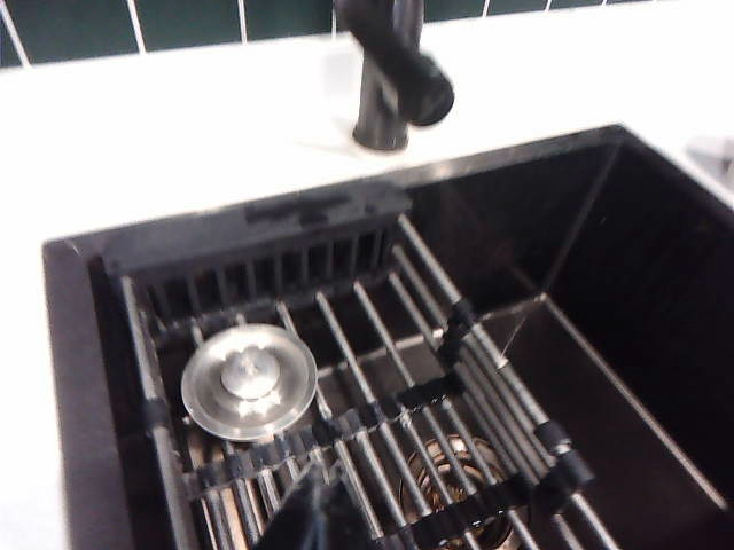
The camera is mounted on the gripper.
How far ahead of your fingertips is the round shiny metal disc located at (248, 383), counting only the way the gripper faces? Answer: Approx. 19.4 cm.
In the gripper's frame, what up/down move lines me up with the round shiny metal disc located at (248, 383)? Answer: Down: 14.3 cm.
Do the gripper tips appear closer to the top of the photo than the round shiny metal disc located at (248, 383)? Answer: No.
